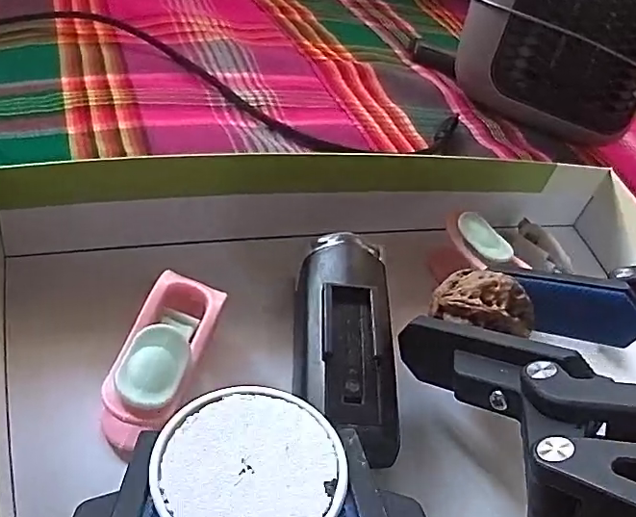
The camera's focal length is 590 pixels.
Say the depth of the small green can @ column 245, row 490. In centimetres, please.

Roughly 9.5 cm.

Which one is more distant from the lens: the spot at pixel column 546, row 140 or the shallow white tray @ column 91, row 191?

The spot at pixel column 546, row 140, I'd say.

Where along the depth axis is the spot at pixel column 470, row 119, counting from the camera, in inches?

It's about 12.0 in away.

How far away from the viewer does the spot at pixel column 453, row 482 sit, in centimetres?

I'd estimate 15.4 cm.

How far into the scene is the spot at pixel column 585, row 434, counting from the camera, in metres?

It's about 0.106 m away.

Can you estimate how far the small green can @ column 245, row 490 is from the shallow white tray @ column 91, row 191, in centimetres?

Roughly 9.9 cm in a straight line.

